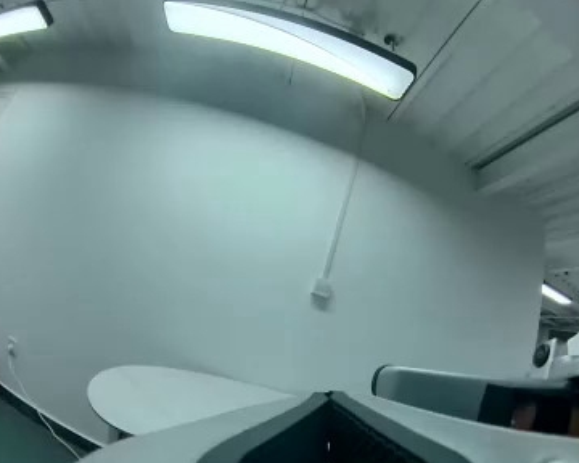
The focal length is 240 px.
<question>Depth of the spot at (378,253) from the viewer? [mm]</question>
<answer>1325 millimetres</answer>
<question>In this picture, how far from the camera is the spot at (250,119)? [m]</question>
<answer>1.465 metres</answer>
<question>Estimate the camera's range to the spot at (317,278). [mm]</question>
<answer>1225 millimetres</answer>
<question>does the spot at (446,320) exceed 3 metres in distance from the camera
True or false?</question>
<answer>false</answer>
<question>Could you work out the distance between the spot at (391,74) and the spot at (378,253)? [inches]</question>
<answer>35.8 inches</answer>
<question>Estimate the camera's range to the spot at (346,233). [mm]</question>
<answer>1334 millimetres</answer>
